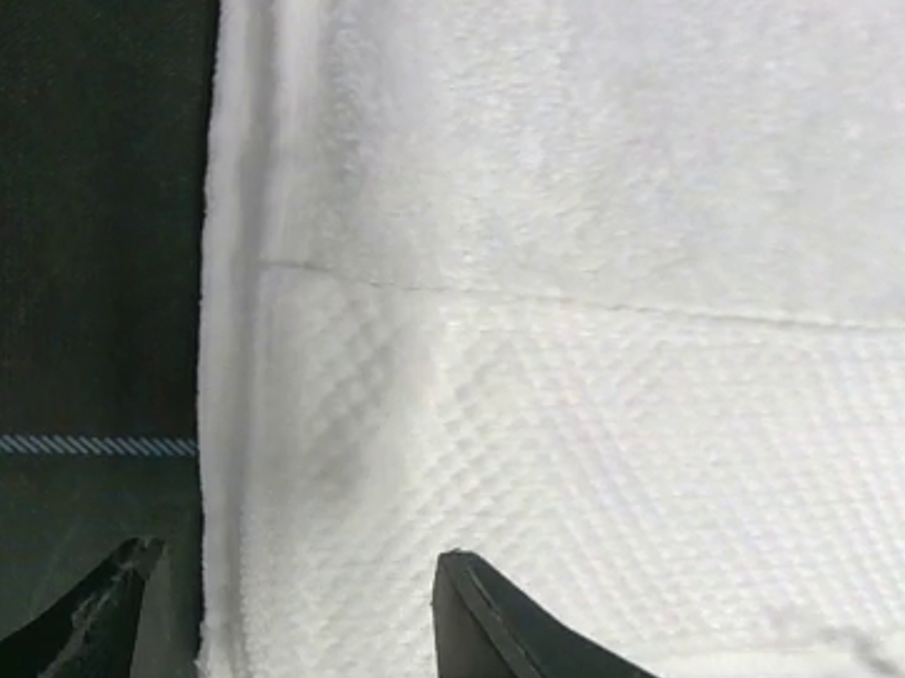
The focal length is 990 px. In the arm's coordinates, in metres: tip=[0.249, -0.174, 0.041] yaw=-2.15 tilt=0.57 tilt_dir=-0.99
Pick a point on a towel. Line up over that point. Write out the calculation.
Towel: at (661, 236)
Going straight down, the gripper lands at: (263, 508)
Error right in the picture ≈ 0.070 m
Error up in the picture ≈ 0.047 m
Picture right, in the arm's axes = (cos(yaw), sin(yaw)) = (cos(-2.15), sin(-2.15)) = (-0.547, -0.837)
Picture up, in the arm's axes = (-sin(yaw), cos(yaw)) = (0.837, -0.547)
Move = error right × picture right + error up × picture up = 0.070 × (-0.547, -0.837) + 0.047 × (0.837, -0.547) = (0.001, -0.084) m
New position = tip + move = (0.249, -0.174) + (0.001, -0.084) = (0.250, -0.258) m
Distance to move = √(0.001² + (-0.084)²) = 0.084 m
Lined up to begin with (within 0.02 m)? 0.084 ≥ 0.02, so no
